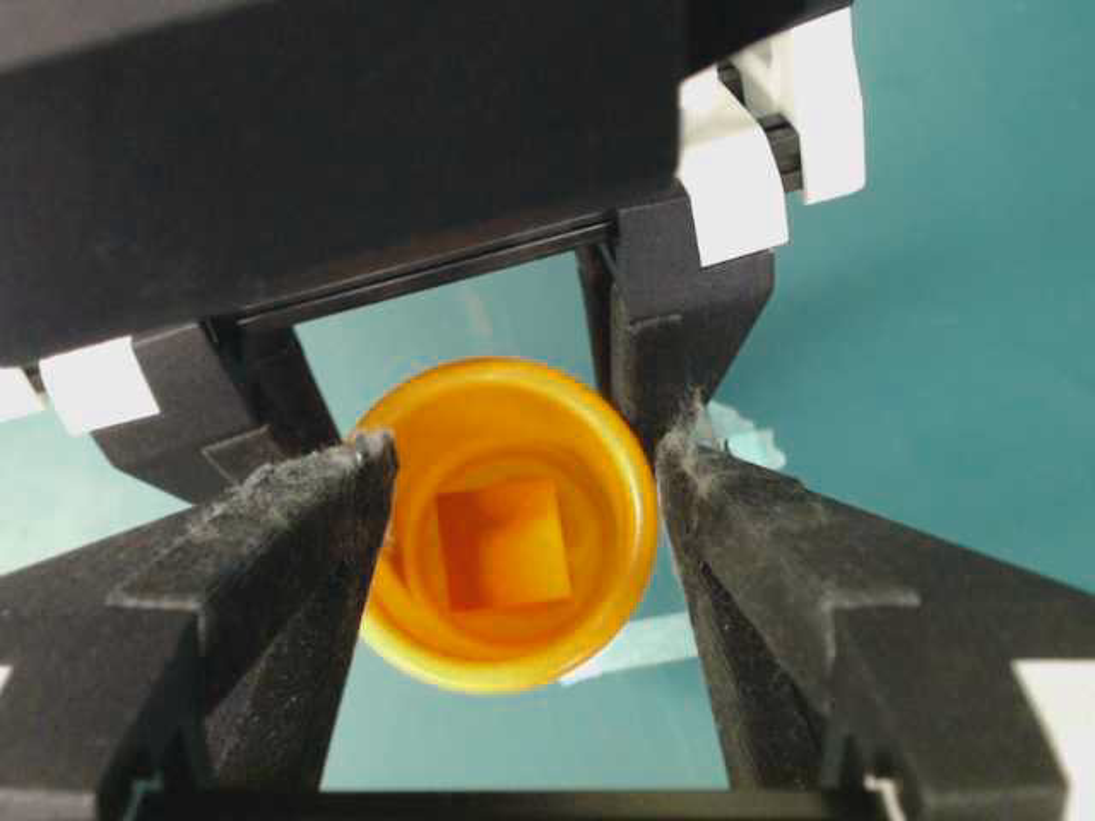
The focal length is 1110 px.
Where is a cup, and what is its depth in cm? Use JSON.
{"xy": [627, 513], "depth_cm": 17.9}
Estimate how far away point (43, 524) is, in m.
0.325
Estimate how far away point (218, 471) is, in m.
0.182
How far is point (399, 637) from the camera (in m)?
0.176
